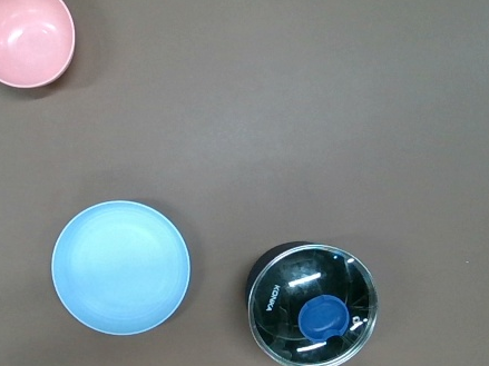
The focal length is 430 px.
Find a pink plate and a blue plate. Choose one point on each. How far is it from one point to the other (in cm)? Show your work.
Pink plate: pixel (22, 35), depth ≈ 60.7 cm
Blue plate: pixel (121, 259), depth ≈ 64.9 cm
Offset across the image ≈ 34.9 cm
Depth offset = 64.9 - 60.7 = 4.2 cm
Distance = √(offset across the image² + depth offset²) = √(34.9² + 4.2²) = 35.2 cm
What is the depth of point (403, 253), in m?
0.646
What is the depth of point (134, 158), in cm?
63.5
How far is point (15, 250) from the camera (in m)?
0.654
